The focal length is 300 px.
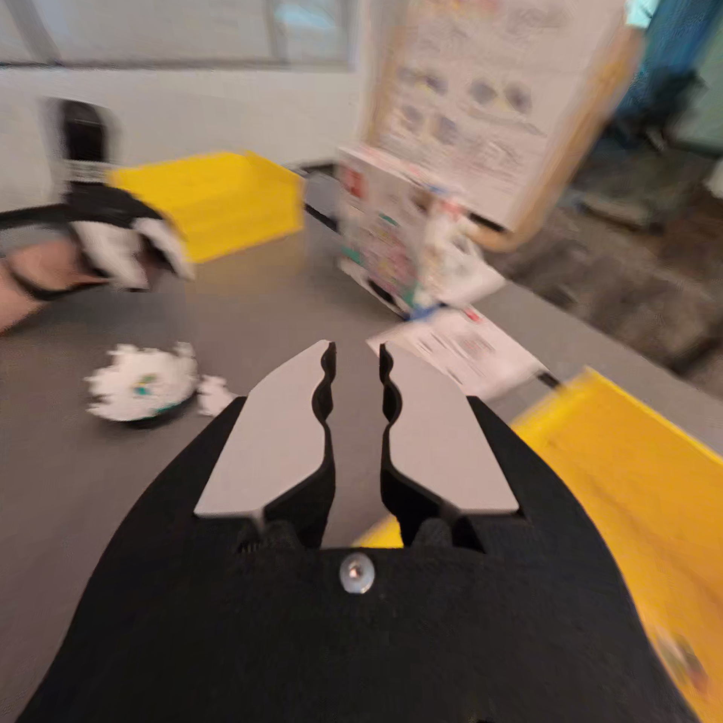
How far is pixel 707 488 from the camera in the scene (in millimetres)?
249

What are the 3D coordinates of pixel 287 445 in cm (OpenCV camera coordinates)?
(-1.9, 2.2, 7.8)

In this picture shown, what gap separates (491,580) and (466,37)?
566 mm

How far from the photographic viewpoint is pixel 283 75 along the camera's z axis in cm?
251.7

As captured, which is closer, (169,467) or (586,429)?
(169,467)

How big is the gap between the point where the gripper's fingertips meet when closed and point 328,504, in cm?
8.1

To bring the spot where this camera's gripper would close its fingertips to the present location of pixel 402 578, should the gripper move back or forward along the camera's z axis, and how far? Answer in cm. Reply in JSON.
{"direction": "back", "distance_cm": 9.6}

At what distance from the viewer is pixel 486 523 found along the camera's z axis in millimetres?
61

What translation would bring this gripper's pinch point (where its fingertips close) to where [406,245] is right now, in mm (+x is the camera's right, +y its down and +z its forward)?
(61, -150, 264)

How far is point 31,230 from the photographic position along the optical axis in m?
0.60

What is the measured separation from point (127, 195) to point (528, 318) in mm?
589

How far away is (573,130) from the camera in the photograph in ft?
1.06

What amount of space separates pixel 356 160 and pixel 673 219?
3.37 meters

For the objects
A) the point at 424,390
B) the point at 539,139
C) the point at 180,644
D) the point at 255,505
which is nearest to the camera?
the point at 180,644

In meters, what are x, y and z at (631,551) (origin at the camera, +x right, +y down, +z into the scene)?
(0.251, 0.177, 0.282)

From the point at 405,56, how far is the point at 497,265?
1.83 meters

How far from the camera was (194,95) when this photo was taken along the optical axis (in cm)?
225.5

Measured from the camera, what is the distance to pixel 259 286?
0.53m

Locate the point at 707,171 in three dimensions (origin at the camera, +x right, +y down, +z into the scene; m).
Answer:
(4.153, -2.274, 3.638)

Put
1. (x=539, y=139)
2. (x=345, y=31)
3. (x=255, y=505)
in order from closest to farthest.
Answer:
1. (x=255, y=505)
2. (x=539, y=139)
3. (x=345, y=31)

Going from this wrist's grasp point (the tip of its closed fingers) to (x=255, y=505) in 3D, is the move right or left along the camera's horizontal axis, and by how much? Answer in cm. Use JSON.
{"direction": "left", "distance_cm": 2.1}

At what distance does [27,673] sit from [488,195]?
61.5 centimetres

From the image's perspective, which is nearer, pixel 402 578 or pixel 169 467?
pixel 402 578

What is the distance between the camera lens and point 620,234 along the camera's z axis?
8.153ft

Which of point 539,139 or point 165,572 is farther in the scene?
point 539,139

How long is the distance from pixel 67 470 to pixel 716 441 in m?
0.73

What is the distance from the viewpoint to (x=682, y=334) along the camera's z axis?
5.440ft
